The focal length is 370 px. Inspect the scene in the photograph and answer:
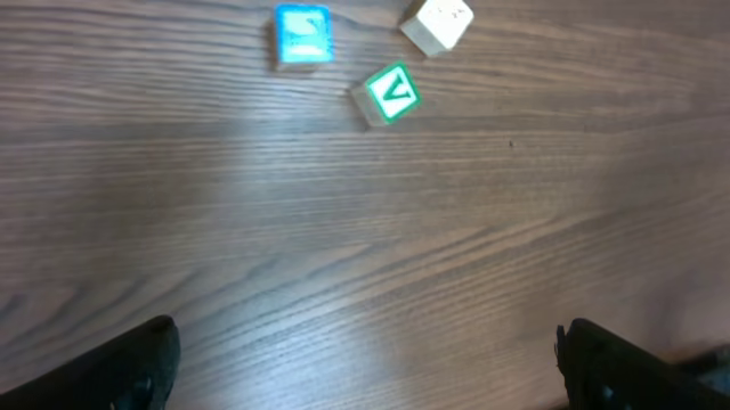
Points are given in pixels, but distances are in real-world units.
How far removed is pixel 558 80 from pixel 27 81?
362 mm

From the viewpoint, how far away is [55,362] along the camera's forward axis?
21.6 cm

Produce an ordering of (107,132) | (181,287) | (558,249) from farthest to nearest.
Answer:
(558,249)
(181,287)
(107,132)

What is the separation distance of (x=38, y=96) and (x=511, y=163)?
1.039 feet

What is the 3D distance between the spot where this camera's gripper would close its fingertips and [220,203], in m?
0.170

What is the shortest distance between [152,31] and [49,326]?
0.589 ft

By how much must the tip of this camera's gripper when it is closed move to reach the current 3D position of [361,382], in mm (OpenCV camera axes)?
(-3, 106, 198)

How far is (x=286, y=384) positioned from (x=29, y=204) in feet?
0.641

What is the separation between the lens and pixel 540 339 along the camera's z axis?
35.6 cm

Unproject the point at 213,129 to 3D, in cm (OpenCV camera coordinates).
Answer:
(-9.3, -4.7, 22.6)

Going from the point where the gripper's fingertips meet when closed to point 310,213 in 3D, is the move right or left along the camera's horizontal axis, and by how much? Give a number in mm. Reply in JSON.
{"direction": "left", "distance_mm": 37}

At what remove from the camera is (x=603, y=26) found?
31.9 centimetres

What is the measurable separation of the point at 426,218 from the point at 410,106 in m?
0.092

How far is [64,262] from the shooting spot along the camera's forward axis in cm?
21.0

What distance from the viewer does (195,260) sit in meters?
0.234

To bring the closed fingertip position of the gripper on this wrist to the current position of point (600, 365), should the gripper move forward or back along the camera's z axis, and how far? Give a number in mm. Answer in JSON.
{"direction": "back", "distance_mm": 17}

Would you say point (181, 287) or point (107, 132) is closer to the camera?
point (107, 132)

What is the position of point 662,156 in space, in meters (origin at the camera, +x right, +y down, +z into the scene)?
(0.303, -0.051, 0.375)

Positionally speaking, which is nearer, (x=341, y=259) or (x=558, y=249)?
(x=341, y=259)

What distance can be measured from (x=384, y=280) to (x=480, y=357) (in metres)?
0.128

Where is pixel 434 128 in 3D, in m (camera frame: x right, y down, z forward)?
(0.051, -0.058, 0.278)

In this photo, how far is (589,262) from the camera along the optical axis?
362 millimetres

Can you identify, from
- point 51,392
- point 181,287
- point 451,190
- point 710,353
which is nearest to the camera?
point 51,392

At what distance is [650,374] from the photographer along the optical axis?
6.6 centimetres

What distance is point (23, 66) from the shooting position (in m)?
0.189

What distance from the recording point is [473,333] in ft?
1.066

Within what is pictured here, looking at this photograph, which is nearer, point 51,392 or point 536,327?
point 51,392
